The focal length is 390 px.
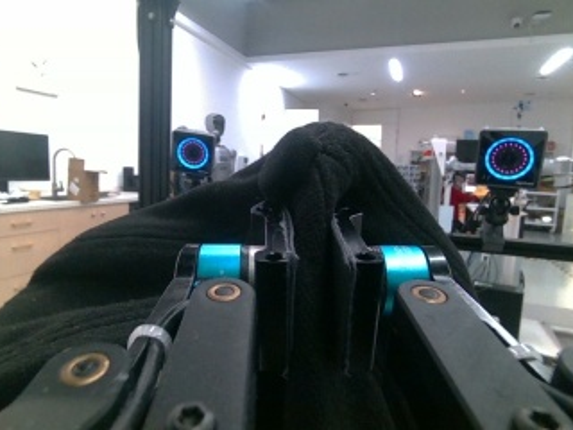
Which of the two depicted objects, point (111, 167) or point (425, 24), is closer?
point (111, 167)

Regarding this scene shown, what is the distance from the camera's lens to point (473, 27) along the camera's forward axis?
479.3cm

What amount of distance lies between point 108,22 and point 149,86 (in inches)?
113.36

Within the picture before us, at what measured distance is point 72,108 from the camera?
3.24 metres

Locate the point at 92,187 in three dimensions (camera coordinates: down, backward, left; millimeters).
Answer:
(-223, -3035, 1561)

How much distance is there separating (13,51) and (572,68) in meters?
6.25

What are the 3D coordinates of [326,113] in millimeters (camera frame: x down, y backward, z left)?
(-1485, -5749, -586)

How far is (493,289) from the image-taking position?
2700 millimetres

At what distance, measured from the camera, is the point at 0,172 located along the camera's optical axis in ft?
8.62

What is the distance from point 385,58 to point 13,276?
479.9cm

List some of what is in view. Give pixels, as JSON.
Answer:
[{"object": "black cap", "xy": [108, 269]}]

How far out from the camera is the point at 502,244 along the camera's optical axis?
38.63 inches

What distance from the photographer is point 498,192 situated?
922 millimetres

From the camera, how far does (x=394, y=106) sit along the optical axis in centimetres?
570.0

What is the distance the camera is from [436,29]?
190.93 inches

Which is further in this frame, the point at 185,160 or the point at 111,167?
the point at 111,167

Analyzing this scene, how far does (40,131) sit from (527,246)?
10.900 feet

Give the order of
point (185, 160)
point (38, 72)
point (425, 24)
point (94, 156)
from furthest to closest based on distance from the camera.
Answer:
point (425, 24) > point (94, 156) > point (38, 72) > point (185, 160)
